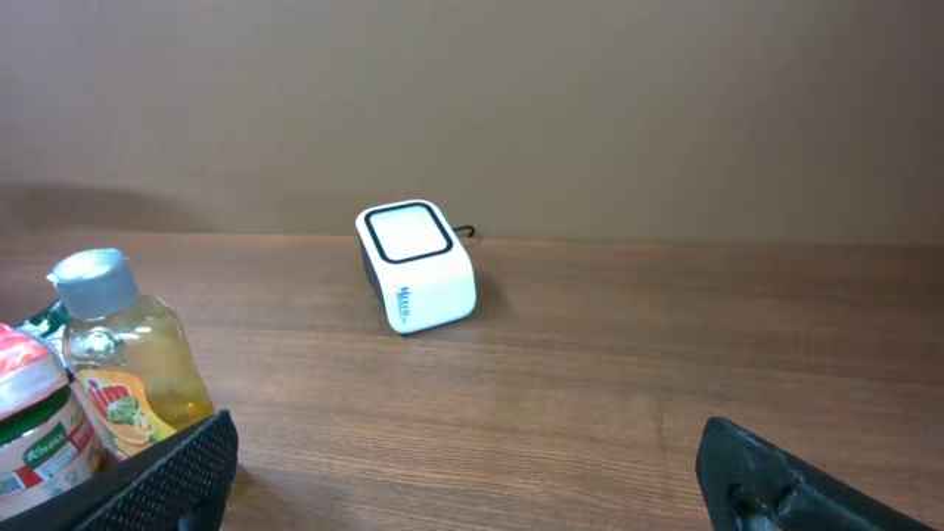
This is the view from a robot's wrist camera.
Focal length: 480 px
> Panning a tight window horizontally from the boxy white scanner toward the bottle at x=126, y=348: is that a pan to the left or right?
left
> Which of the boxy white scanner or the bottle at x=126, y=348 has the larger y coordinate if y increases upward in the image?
the boxy white scanner
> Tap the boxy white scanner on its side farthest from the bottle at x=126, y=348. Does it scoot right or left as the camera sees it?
left
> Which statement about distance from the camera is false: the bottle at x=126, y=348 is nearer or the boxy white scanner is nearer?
the boxy white scanner is nearer
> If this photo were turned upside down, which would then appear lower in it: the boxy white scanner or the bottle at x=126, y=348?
the boxy white scanner
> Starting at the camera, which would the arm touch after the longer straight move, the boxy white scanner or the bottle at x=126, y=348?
the boxy white scanner
